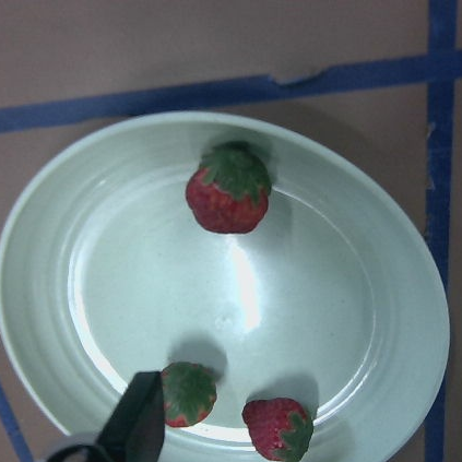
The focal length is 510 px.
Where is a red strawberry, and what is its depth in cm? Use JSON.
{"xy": [281, 426], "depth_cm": 24.4}
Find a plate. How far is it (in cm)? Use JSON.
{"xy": [317, 308], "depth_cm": 23.1}
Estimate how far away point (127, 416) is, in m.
0.117
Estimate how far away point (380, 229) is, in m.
0.201
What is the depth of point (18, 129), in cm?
21.6
